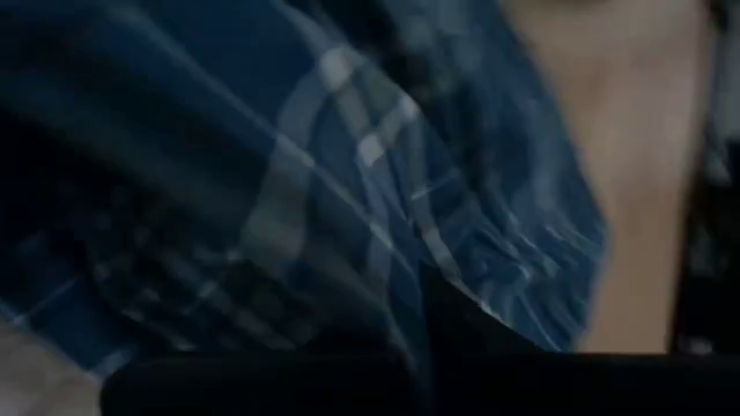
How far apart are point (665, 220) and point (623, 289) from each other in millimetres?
95

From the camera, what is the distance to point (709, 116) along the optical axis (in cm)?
41.1

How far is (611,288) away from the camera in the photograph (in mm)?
326

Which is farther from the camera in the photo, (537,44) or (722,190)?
(722,190)

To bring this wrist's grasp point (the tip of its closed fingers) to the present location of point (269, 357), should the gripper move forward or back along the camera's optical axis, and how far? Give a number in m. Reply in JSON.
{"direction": "back", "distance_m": 0.074}

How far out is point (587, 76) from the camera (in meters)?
0.32

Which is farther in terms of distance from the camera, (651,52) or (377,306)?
(651,52)

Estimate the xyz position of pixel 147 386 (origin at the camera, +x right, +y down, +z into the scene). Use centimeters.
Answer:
(-2.2, 1.7, 3.6)

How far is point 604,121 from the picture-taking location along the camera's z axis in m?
0.33

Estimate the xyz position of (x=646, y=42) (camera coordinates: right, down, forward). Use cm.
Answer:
(27.0, -16.7, 36.4)

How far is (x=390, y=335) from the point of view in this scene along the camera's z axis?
0.209 ft

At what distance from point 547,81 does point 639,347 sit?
0.842ft

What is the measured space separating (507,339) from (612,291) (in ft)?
1.08

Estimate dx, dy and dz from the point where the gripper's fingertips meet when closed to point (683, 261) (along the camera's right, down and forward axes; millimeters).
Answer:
(306, 32, 266)

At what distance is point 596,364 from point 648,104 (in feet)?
1.40

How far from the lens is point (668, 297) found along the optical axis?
363 millimetres

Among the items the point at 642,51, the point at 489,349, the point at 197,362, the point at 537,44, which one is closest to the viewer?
the point at 197,362

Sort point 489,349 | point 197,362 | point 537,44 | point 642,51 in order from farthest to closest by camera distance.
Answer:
1. point 642,51
2. point 537,44
3. point 489,349
4. point 197,362

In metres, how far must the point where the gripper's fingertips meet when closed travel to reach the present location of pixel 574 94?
0.29

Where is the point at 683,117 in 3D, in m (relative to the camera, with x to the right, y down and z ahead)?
(0.327, -0.099, 0.389)

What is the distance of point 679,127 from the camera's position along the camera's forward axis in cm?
38.4

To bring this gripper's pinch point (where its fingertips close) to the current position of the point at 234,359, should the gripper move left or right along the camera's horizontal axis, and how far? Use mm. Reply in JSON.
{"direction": "left", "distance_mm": 23}

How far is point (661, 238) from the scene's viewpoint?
14.28 inches

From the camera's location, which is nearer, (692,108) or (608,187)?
(608,187)

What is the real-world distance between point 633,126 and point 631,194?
65mm

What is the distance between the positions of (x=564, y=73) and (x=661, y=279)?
0.22 metres

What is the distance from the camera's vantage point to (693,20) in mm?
403
